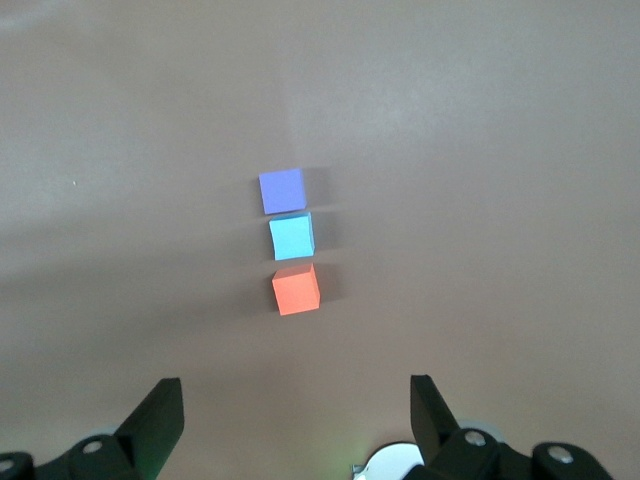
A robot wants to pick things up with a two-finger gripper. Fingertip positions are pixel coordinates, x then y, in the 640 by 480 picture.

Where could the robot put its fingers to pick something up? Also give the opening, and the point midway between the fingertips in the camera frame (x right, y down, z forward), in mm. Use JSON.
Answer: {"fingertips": [[272, 292], [322, 282]], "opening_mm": 83, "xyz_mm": [-41, 76, 637]}

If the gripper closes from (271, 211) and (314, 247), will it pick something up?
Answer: No

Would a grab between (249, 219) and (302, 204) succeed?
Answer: No

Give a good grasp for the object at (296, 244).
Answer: [[269, 237], [318, 231]]

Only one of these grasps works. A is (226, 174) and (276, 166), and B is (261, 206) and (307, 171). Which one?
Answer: B

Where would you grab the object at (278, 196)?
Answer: [[259, 193], [311, 186]]

